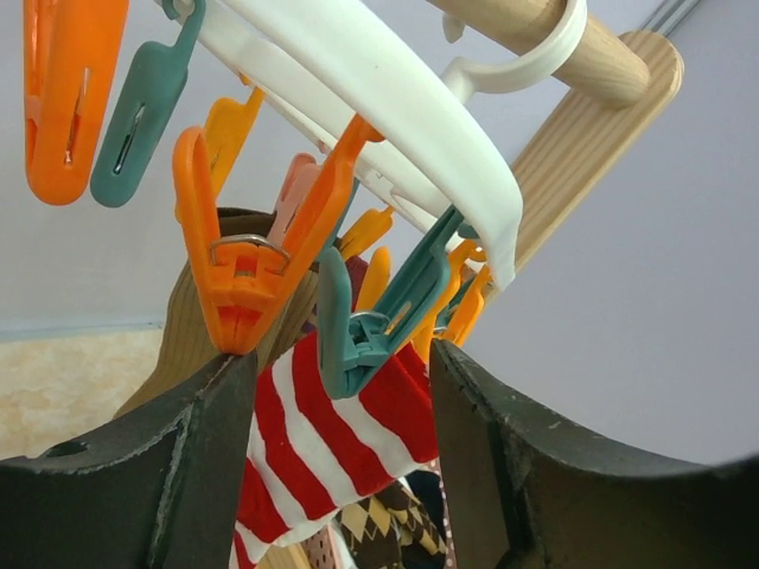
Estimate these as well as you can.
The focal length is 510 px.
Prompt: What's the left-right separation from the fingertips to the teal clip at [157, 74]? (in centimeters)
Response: 5.7 to the left

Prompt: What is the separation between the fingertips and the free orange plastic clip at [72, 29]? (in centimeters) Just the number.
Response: 10.8

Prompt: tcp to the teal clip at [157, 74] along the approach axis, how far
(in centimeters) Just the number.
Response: 7.0

